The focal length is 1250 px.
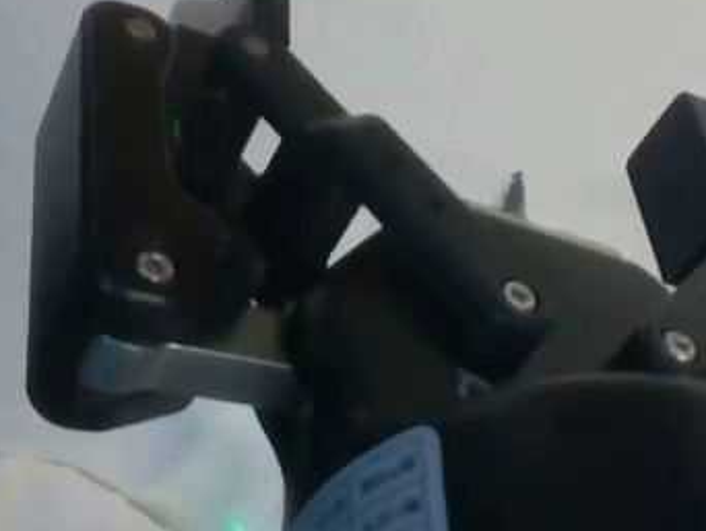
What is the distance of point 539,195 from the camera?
60.1 centimetres

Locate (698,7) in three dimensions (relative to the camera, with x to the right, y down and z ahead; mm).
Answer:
(147, -110, 539)

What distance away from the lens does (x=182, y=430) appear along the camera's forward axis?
68.3 centimetres

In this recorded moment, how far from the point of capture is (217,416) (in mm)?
677

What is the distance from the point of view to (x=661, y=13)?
540 mm

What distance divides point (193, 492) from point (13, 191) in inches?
8.88

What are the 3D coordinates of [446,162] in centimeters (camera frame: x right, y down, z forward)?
(4.4, -4.8, 58.2)

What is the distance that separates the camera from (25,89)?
1.764 feet

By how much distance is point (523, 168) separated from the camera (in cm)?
58.9

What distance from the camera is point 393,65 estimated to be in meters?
0.545

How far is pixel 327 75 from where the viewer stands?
545 millimetres

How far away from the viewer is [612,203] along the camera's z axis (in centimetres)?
60.7

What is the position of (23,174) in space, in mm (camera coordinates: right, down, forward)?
(-150, -41, 568)
